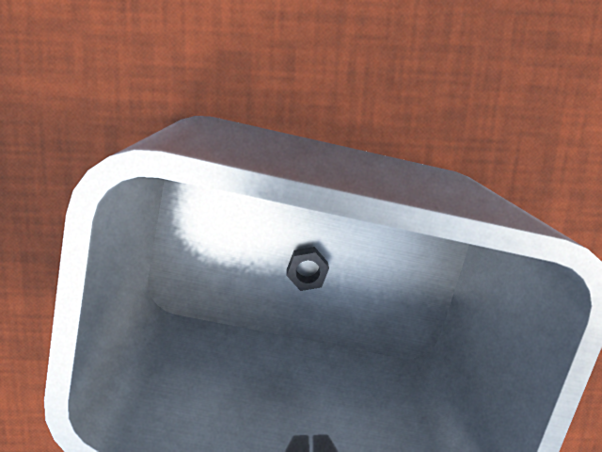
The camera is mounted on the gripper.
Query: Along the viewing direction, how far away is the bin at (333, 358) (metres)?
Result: 0.198 m.
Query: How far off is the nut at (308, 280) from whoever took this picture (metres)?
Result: 0.196 m.
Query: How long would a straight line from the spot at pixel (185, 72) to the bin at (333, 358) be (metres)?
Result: 0.109 m.
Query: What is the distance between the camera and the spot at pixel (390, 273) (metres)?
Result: 0.201 m.
